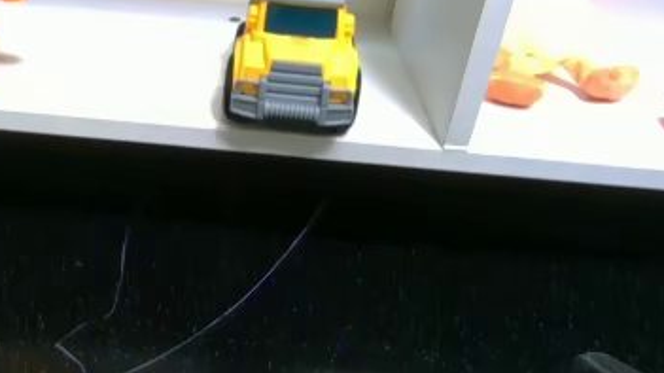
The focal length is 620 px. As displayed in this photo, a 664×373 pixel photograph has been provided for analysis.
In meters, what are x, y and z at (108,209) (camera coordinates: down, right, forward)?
(0.015, -0.143, 0.377)

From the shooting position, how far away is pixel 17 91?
0.289 m

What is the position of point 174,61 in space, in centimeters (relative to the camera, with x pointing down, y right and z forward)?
(-7.3, -9.1, 34.8)

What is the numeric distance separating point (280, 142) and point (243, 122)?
22mm

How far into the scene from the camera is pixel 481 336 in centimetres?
34.2

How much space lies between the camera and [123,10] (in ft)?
1.335

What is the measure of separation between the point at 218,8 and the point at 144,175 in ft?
0.430

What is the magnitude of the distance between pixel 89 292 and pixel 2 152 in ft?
0.528

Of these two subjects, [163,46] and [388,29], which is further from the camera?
[388,29]

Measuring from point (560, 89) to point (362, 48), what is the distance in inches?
4.67

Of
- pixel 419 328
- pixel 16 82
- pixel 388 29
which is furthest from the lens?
pixel 388 29

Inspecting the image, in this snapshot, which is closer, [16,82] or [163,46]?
[16,82]

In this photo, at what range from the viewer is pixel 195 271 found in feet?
1.126

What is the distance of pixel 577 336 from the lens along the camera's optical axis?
355 mm

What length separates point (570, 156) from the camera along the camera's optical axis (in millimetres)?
317

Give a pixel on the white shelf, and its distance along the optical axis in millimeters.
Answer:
[116,89], 308 millimeters

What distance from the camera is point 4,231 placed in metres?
0.341

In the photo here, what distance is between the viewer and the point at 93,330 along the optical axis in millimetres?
292
